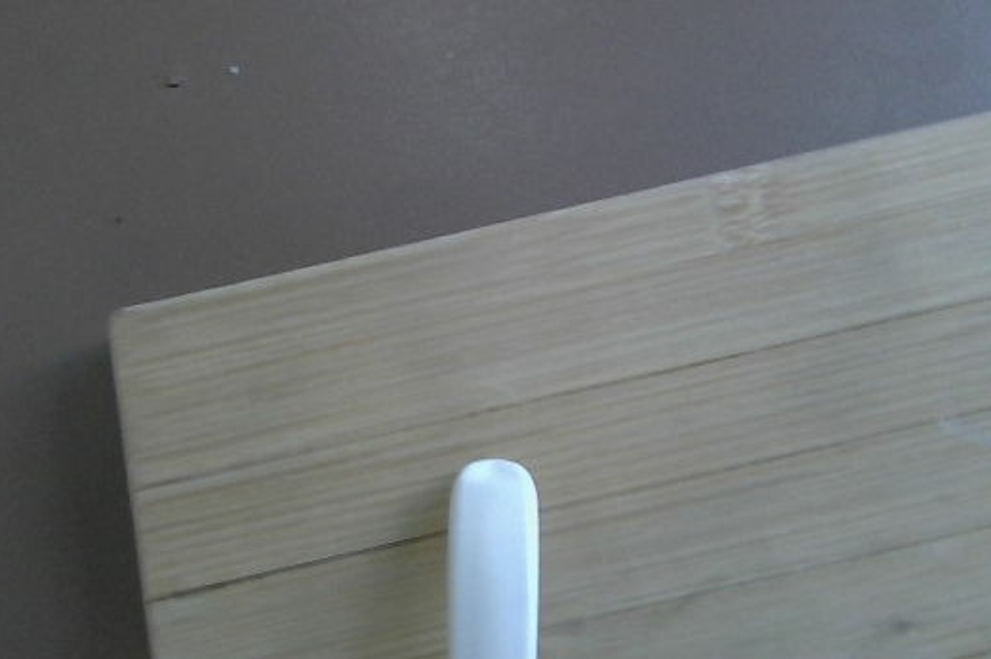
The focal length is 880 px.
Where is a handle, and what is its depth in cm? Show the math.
Pixel: (492, 637)
Endpoints: (450, 633), (538, 633)
Span in the image = 538 − 450 = 88 px
Real span ≈ 1.6 cm
Distance = focal length × real span / span in the image = 880 × 1.6 / 88 = 16.0 cm
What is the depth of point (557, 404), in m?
0.186
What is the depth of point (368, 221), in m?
0.216
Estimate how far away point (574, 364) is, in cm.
18.8
